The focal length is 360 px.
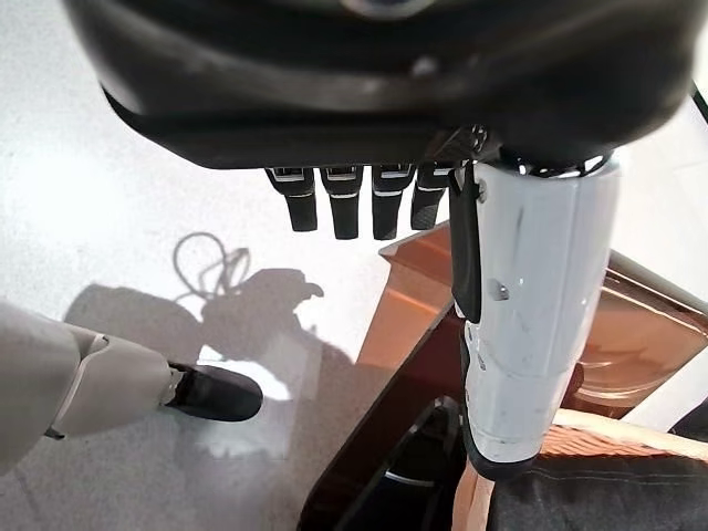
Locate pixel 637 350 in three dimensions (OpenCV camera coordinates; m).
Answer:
(0.361, 0.119, 0.470)

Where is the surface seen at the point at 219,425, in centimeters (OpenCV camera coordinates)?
(-19.4, 22.4, 48.4)

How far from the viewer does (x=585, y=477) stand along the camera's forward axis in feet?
0.710

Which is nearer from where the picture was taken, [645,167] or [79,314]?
[79,314]

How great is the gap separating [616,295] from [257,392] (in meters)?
0.452

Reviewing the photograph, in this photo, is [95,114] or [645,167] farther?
[645,167]

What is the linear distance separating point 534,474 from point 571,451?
0.042 metres

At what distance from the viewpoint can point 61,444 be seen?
42.7 centimetres

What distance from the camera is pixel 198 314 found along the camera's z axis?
1.686 feet

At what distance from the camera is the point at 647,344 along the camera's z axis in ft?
1.482

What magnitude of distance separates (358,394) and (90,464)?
13.73 inches

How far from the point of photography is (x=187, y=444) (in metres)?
0.466

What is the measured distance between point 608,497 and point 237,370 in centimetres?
44.1

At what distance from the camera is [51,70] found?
0.553 m

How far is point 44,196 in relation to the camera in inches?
19.48

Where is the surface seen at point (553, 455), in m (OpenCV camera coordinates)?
(0.121, 0.125, 0.228)

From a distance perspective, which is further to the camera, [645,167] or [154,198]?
[645,167]

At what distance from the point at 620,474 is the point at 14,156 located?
758 millimetres

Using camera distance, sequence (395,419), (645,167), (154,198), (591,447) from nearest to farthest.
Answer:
(591,447), (395,419), (154,198), (645,167)

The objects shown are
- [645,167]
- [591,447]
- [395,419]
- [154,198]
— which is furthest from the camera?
[645,167]

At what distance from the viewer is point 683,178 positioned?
48.49 inches

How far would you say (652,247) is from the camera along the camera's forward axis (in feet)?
3.453

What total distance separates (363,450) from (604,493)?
0.262m
